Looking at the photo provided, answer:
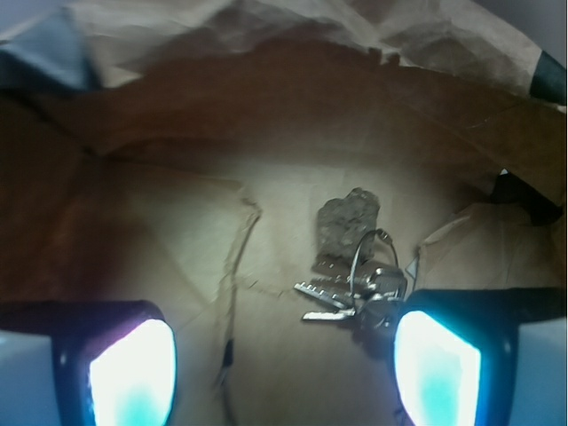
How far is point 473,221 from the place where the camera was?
0.532ft

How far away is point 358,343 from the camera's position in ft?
0.508

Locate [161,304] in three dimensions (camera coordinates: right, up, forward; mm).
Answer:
(-57, -46, 153)

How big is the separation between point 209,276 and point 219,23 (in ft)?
0.388

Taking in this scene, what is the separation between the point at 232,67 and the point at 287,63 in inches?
0.93

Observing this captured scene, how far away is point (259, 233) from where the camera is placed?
6.47 inches

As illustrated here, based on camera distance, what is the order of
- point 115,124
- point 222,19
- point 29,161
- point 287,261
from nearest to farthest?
point 222,19, point 29,161, point 115,124, point 287,261

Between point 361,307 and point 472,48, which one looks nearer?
point 472,48

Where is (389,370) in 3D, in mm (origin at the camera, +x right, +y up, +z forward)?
(64, -82, 152)

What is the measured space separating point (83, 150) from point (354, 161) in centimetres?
14.7

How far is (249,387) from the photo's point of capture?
0.148m

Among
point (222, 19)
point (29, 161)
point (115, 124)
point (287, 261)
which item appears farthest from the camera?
point (287, 261)

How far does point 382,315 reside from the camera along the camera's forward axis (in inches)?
5.98

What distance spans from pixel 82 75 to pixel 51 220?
0.107m

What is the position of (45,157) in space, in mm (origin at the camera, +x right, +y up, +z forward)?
(-100, 27, 124)

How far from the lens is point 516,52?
70mm

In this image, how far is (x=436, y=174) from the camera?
0.550ft

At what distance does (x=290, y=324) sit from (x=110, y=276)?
0.101 metres

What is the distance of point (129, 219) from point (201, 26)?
11.8 cm

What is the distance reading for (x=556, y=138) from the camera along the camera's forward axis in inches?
3.63

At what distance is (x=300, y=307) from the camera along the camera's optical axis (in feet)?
0.517

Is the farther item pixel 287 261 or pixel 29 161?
pixel 287 261

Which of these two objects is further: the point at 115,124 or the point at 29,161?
the point at 115,124
